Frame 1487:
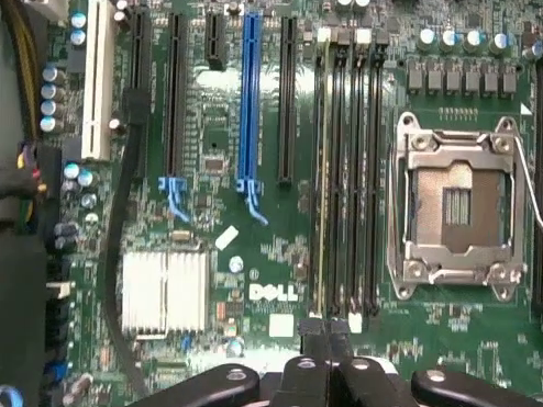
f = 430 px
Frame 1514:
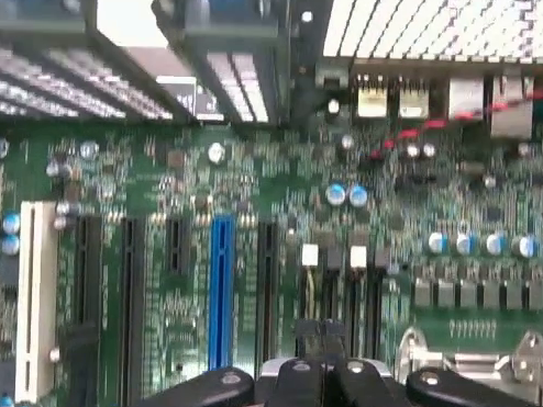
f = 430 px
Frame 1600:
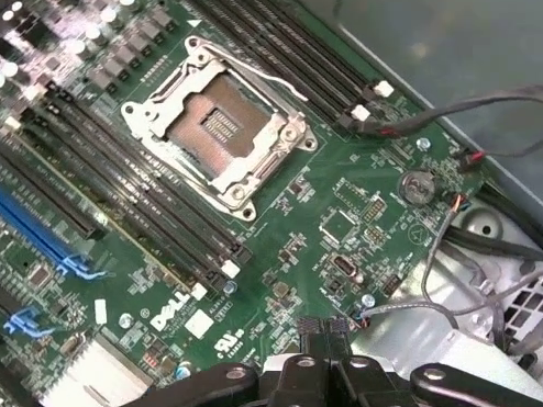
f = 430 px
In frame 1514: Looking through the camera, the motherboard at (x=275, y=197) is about 0.200 m away.
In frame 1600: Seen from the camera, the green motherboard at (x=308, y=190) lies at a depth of 0.260 m.
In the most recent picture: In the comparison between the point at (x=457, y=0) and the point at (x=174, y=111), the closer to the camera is the point at (x=457, y=0).
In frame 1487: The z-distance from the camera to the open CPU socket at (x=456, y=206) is 0.233 m.
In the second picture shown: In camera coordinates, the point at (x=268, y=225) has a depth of 0.193 m.
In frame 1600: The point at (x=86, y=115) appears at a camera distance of 0.258 m.
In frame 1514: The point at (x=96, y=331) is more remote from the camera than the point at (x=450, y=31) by 0.055 m.
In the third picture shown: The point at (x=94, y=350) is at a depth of 0.244 m.
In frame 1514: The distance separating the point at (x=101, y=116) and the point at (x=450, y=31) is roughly 0.143 m.
